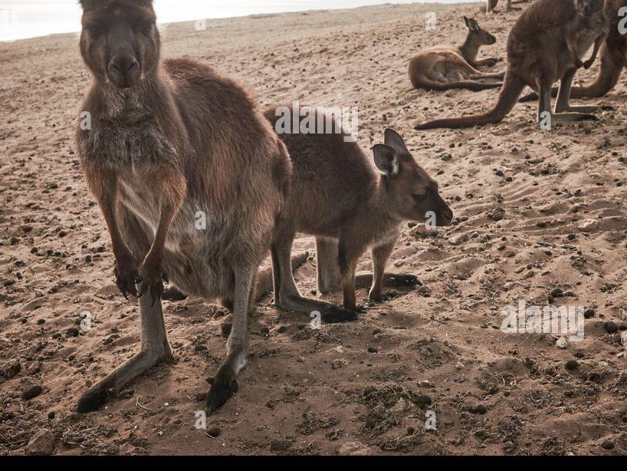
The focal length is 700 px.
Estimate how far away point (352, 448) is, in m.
2.877
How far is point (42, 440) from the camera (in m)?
3.119
